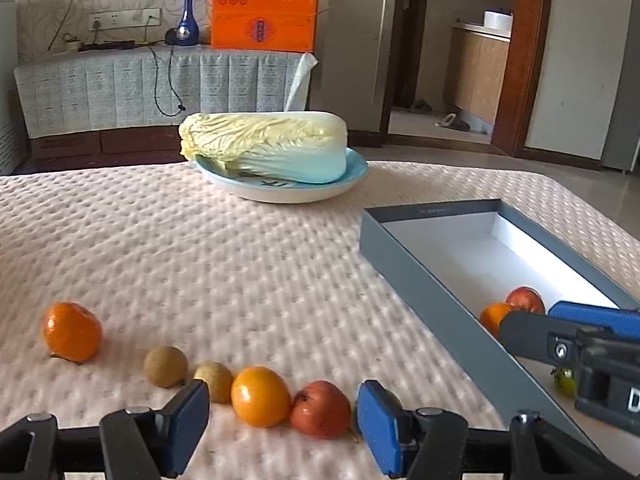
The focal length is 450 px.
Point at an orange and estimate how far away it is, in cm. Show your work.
Location: (260, 395)
Opposite edges: (261, 366), (261, 427)
Span in the image = 427 - 366 = 61 px
Physical span ≈ 3.3 cm
Distance = focal length × physical span / span in the image = 450 × 3.3 / 61 = 24.3 cm
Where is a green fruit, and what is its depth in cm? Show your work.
Location: (164, 368)
Opposite edges: (143, 367), (187, 367)
Span in the image = 187 - 143 = 44 px
Physical span ≈ 2.6 cm
Distance = focal length × physical span / span in the image = 450 × 2.6 / 44 = 26.6 cm
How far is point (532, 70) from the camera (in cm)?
214.5
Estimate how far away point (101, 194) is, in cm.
47.9
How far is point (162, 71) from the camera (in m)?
1.556
